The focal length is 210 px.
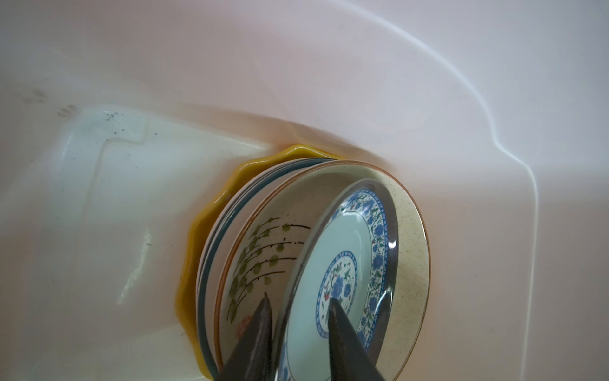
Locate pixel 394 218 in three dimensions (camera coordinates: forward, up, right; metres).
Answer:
(0.169, -0.024, 0.075)

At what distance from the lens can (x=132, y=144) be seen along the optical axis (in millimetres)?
148

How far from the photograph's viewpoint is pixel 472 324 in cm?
16.7

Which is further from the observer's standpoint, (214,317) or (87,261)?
(87,261)

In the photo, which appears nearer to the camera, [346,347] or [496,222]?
[346,347]

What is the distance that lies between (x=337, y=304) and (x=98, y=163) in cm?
16.9

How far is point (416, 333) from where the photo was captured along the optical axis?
7.00 inches

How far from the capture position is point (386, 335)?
0.586 feet

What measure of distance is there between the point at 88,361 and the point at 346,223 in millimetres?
193

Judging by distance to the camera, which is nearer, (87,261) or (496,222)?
(87,261)

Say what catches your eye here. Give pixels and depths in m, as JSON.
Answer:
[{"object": "blue-patterned plate", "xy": [346, 250], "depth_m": 0.152}, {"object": "yellow scalloped plate", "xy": [194, 231], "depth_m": 0.146}]

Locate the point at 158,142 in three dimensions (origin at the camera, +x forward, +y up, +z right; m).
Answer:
(0.153, 0.029, -0.102)

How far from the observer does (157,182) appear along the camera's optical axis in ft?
0.507

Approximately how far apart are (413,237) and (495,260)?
0.189 feet

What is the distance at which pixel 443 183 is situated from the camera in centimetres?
17.9

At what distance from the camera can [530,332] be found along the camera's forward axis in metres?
0.142

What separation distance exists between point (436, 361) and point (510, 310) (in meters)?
0.072

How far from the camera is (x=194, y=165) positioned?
0.534ft
